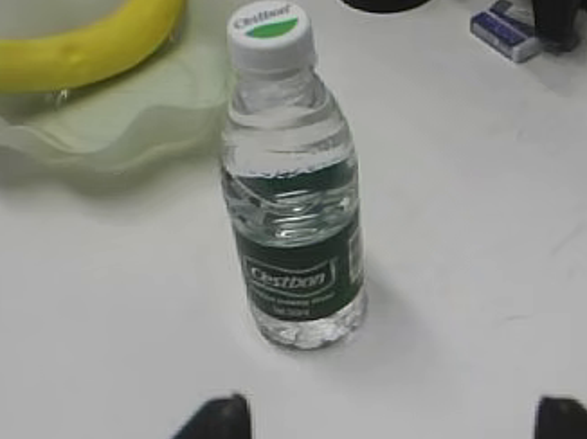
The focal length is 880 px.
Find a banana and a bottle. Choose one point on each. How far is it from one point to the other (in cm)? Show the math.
Banana: pixel (83, 56), depth ≈ 55.6 cm
Bottle: pixel (287, 143), depth ≈ 34.9 cm
Difference across the image ≈ 16.3 cm
Depth difference = 55.6 − 34.9 = 20.7 cm
Distance = √(difference across the image² + depth difference²) = √(16.3² + 20.7²) = 26.3 cm
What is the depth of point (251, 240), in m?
0.380
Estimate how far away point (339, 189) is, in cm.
36.9
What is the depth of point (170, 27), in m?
0.595
